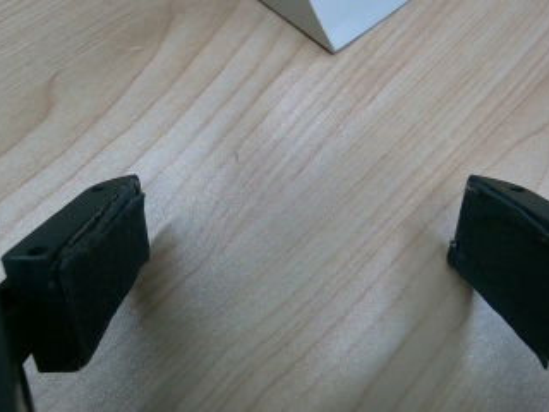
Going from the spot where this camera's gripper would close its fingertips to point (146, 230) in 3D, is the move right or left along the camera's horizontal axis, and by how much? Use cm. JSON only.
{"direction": "left", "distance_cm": 4.2}

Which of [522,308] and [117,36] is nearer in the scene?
[522,308]

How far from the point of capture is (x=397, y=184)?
109 mm

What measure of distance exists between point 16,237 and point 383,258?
10.0 cm

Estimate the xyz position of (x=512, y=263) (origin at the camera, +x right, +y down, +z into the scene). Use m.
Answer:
(0.048, 0.012, 0.075)

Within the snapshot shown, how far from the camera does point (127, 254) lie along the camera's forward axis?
0.08 metres

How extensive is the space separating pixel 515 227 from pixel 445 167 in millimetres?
41

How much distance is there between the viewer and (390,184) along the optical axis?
0.11 meters

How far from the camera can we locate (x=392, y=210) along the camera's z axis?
10.6cm

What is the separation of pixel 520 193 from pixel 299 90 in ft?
0.23

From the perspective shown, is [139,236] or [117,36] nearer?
[139,236]

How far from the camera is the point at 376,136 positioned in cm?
11.5

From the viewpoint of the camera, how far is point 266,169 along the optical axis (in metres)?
0.11

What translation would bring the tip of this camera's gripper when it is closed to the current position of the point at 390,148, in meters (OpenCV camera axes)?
(0.025, -0.020, 0.002)

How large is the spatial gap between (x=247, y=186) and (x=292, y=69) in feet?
0.15

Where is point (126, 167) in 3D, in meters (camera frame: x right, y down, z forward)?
(-0.044, -0.012, 0.111)

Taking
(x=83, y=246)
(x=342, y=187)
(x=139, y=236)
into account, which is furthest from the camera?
(x=342, y=187)

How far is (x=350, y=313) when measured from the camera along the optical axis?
0.309 feet

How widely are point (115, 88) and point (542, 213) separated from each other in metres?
0.12

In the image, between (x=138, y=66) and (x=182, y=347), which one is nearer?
(x=182, y=347)

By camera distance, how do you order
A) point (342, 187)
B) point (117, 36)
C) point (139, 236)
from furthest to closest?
point (117, 36), point (342, 187), point (139, 236)

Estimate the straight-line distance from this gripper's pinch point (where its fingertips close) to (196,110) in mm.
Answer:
48

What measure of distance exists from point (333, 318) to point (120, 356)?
5.3cm

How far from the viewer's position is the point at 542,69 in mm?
127

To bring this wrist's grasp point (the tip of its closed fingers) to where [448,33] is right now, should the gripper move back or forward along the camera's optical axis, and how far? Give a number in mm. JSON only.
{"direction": "forward", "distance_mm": 22}

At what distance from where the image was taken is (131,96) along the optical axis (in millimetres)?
121

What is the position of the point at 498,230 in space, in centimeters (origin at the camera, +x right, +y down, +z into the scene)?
(4.7, 0.5, 7.8)
